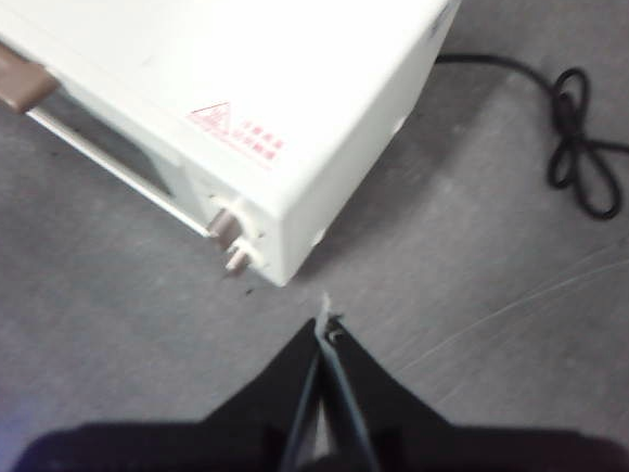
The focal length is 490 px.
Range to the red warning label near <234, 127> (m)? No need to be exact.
0.24 meters

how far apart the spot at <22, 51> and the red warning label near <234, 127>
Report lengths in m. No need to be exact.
0.12 meters

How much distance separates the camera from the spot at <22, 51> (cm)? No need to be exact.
25 centimeters

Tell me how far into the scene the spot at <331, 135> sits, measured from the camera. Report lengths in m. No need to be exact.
0.24 meters

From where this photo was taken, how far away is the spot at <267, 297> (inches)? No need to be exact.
16 inches

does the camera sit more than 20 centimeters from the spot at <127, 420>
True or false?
true

